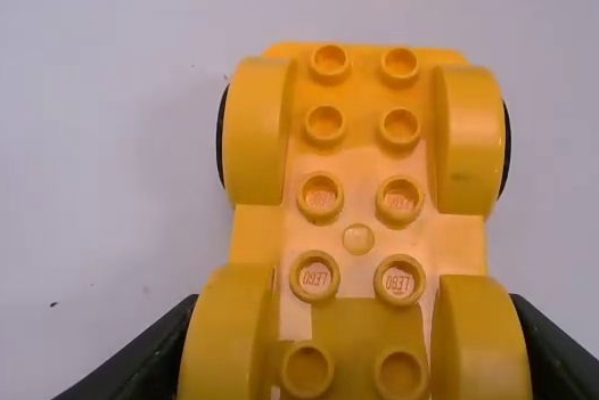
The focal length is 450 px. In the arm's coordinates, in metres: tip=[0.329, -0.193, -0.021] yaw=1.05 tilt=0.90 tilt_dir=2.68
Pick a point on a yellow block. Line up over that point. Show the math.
Yellow block: pixel (363, 150)
Spot straight below the gripper: (346, 321)
Offset right in the picture ≈ 0.005 m
Offset up in the picture ≈ 0.034 m
Picture right, in the arm's axes = (cos(yaw), sin(yaw)) = (cos(1.05), sin(1.05)) = (0.498, 0.867)
Picture up, in the arm's axes = (-sin(yaw), cos(yaw)) = (-0.867, 0.498)
Move = offset right · picture right + offset up · picture up = 0.005 · (0.498, 0.867) + 0.034 · (-0.867, 0.498) = (-0.027, 0.021) m
Target = tip + move = (0.329, -0.193) + (-0.027, 0.021) = (0.302, -0.172) m
Length of the move = √((-0.027)² + 0.021²) = 0.034 m
Lined up already (within 0.02 m)? 0.034 ≥ 0.02, so no
